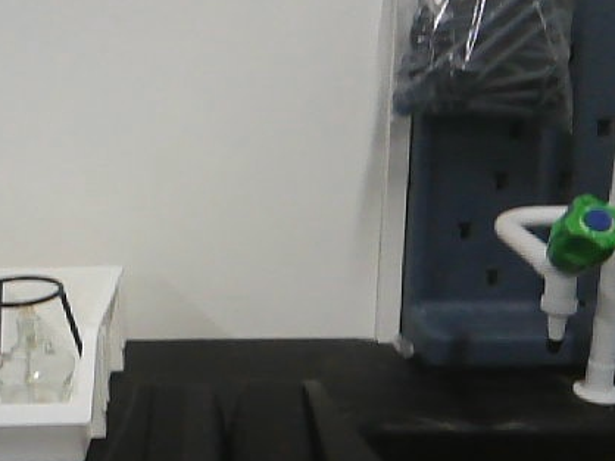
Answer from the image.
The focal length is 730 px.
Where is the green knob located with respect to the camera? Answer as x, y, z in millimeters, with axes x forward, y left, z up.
(472, -228, 9)
